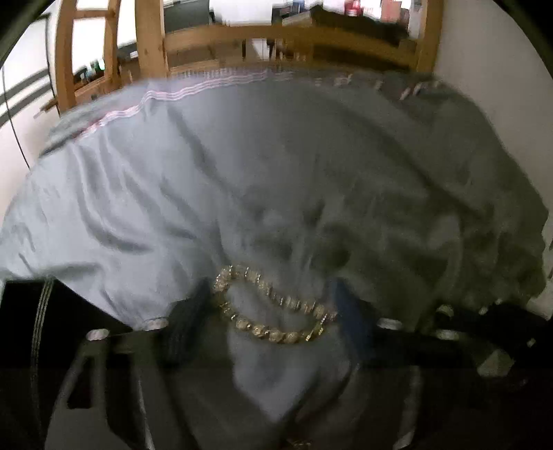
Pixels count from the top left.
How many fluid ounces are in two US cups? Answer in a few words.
16 fluid ounces
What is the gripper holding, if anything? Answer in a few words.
It isn't holding anything.
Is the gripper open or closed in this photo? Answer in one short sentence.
The gripper is open.
What's the straight distance from point x=352, y=155 over to the grey bedspread seen at x=241, y=172 (m)?
0.120 m.
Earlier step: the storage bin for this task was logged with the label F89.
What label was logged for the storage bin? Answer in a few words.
F89
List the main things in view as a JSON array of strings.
["beaded loop", "grey cloth", "wooden frame", "dark gripper fingers"]
